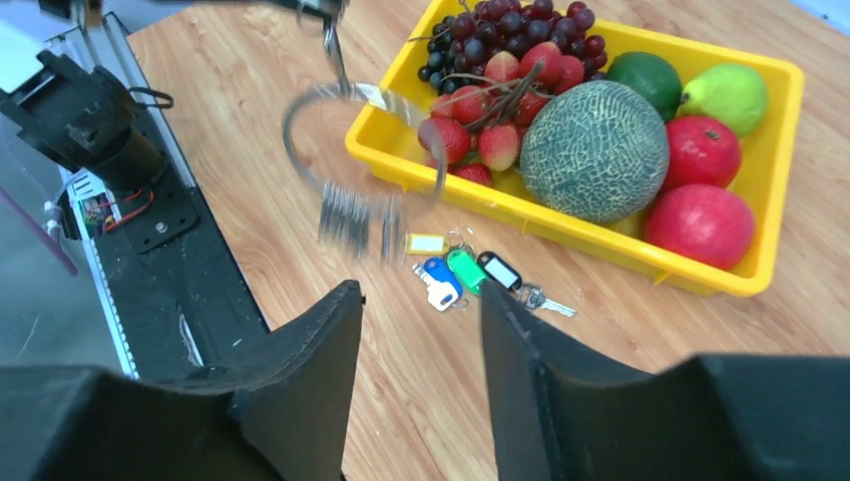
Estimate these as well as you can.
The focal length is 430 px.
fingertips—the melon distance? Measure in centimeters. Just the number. 23.1
